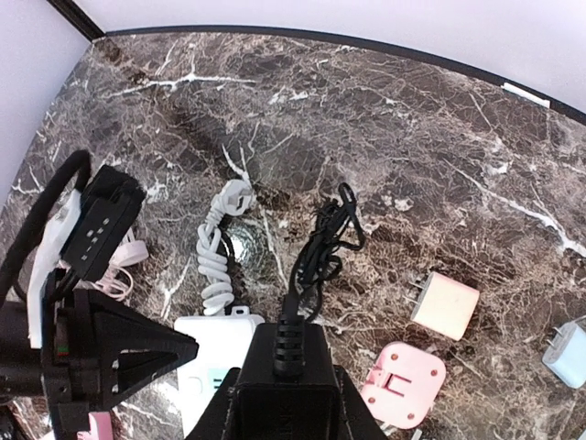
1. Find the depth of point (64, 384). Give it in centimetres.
10.2 centimetres
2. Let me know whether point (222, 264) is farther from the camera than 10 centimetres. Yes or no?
yes
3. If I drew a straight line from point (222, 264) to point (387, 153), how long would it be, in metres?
0.182 metres
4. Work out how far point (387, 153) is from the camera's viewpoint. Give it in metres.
0.279 metres
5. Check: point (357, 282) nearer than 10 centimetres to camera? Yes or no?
no
